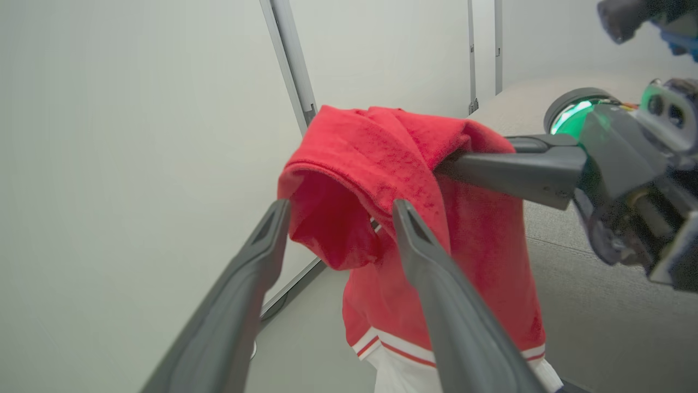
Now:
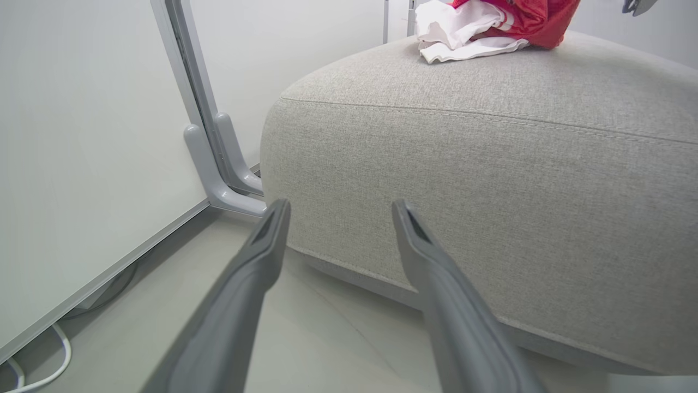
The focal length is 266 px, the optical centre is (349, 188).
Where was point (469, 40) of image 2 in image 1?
hidden
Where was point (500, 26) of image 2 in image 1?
hidden
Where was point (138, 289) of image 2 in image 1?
[290, 306]
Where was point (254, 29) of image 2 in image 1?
hidden
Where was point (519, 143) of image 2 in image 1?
[533, 255]
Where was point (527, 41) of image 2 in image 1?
hidden
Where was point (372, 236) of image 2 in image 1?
hidden
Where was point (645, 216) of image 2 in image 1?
[622, 314]
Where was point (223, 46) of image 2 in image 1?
hidden
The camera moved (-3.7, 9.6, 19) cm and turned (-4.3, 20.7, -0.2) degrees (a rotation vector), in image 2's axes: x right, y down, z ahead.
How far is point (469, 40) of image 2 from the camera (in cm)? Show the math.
Same point in image 1: hidden, so can't triangulate
Depth by eye: about 31.4 cm
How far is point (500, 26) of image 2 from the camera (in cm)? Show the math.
Same point in image 1: hidden, so can't triangulate
Depth by eye: about 29.9 cm
